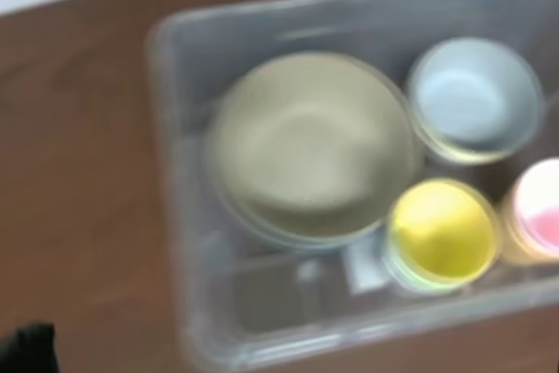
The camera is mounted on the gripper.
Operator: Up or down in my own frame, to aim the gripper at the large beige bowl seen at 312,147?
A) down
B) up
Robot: A
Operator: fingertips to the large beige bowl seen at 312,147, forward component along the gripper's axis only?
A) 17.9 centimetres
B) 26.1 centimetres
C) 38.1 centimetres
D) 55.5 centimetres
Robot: C
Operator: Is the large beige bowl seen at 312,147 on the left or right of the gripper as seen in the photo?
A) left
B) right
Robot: B
